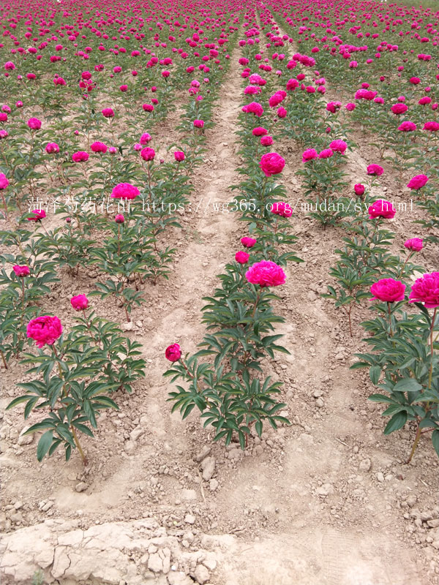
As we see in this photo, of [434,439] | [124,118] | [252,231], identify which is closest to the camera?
[434,439]

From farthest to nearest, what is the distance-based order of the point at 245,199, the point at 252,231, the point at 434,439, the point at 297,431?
1. the point at 245,199
2. the point at 252,231
3. the point at 297,431
4. the point at 434,439

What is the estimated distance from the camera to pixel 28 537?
2014mm

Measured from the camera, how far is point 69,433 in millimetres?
2195

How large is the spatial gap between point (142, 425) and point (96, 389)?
24.5 inches

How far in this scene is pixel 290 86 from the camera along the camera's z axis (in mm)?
6180

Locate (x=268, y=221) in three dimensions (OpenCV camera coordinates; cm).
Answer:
(61, -89, 443)

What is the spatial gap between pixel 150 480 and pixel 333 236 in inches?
143

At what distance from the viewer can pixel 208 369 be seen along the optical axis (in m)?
2.96

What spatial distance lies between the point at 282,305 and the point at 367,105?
5734 millimetres

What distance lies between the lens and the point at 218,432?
259 cm

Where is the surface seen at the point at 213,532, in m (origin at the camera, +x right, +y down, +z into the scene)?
(-0.04, 1.50, 2.21)

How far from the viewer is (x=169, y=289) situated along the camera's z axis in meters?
4.12

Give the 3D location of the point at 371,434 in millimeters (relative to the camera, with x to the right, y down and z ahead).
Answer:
(1144, 1073, 2670)

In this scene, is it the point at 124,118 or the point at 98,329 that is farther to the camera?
the point at 124,118

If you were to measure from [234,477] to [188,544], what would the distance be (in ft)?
1.73

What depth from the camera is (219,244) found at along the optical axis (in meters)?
4.79

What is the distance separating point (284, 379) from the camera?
10.3ft

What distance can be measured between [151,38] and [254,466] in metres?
14.8

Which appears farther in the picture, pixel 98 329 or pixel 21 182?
pixel 21 182

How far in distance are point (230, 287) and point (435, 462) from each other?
6.51ft

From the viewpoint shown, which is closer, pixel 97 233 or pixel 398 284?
pixel 398 284

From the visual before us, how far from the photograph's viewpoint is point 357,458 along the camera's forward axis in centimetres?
254
